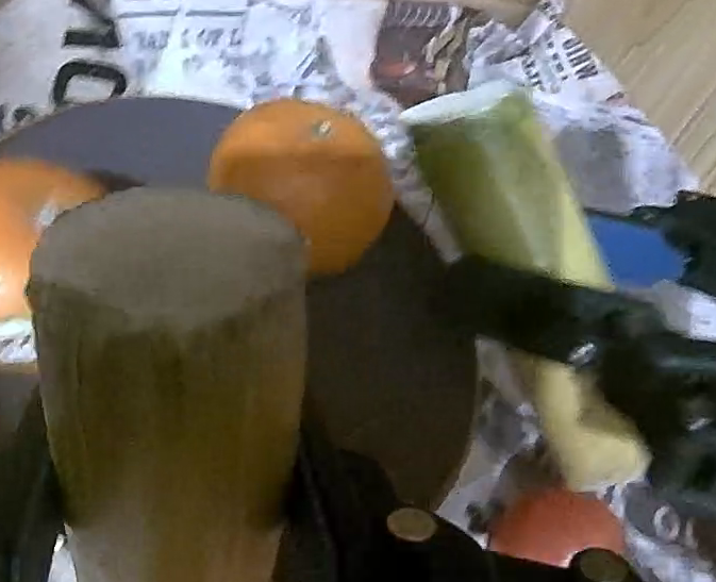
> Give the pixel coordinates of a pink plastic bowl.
Not visible.
> Where in the image can you see a dark round plate?
401,379
> How far does the surface at 389,132 lie from the point of view of this shot? Roughly is fine. Spell it out.
Thirty-five centimetres.
